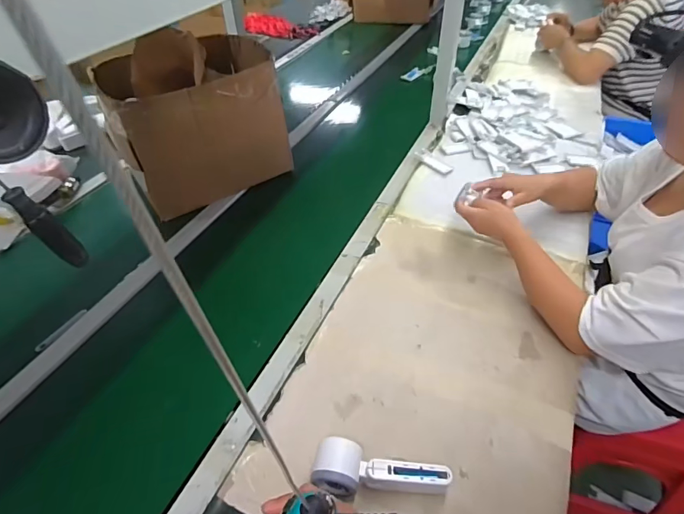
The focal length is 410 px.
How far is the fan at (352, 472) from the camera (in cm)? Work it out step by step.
Edges: (315, 458), (444, 493)
Real span ≈ 16.5 cm
Apparent span = √((444 - 315)² + (493 - 458)²) = 134 px
Depth = focal length · real span / apparent span = 410 · 16.5 / 134 = 50.5 cm
